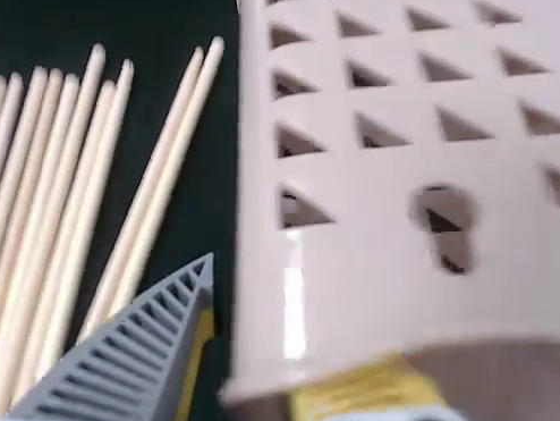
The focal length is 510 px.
### How far is the spot at pixel (324, 252) from me, looking through this camera?
103 millimetres

### How far is the spot at pixel (118, 140) from me, looking through this camera?
223 millimetres

### How far is the spot at pixel (440, 180) from me, looking through this camera?
109 millimetres

### How far is the spot at pixel (143, 228) from me, looking through this camera?
200 millimetres

### How far is the spot at pixel (212, 246) from me, looking through this camera?
196 millimetres

### How far is the spot at pixel (220, 367) from me, looking through this camera?
171 millimetres

